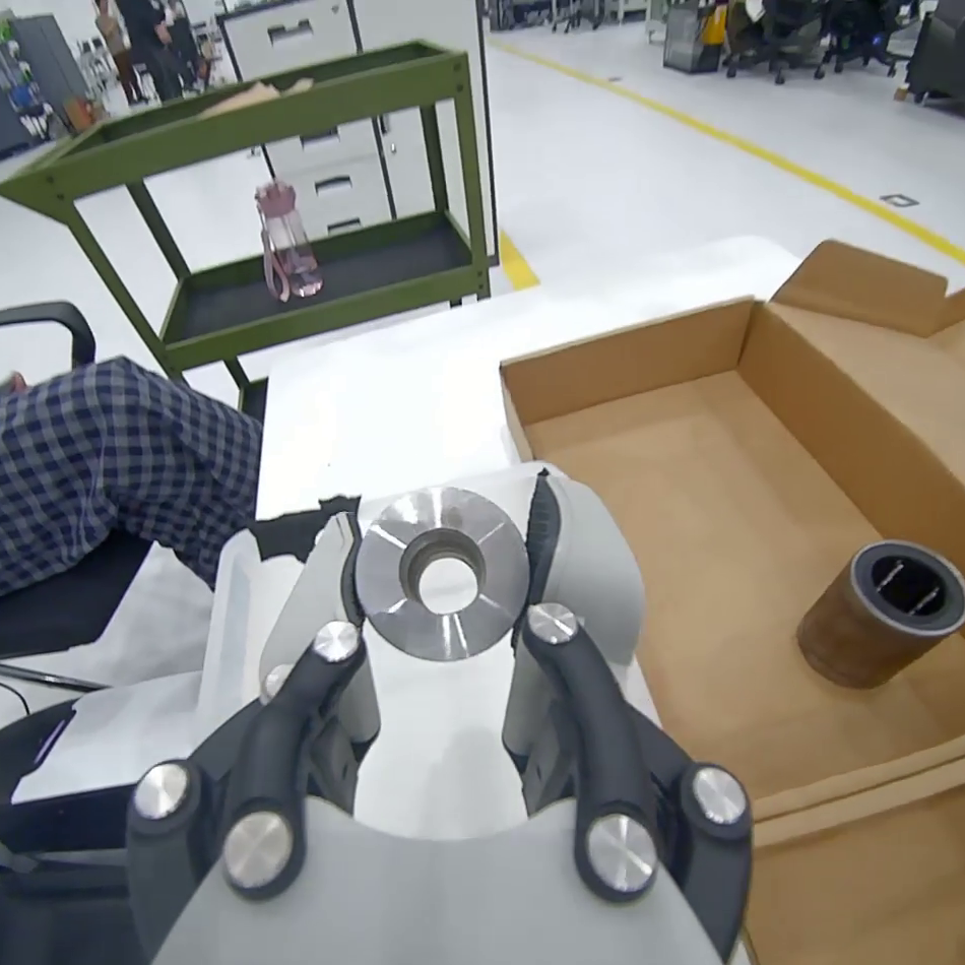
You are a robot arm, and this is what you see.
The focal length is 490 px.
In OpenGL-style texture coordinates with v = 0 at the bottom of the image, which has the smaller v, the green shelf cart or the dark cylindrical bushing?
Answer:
the dark cylindrical bushing
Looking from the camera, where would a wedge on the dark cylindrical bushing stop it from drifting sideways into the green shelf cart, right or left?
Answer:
left
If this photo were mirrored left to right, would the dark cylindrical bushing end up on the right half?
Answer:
no
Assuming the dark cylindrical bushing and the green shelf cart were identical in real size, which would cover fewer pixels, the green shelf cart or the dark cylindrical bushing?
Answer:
the green shelf cart
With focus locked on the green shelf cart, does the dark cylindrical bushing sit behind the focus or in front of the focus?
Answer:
in front of the focus
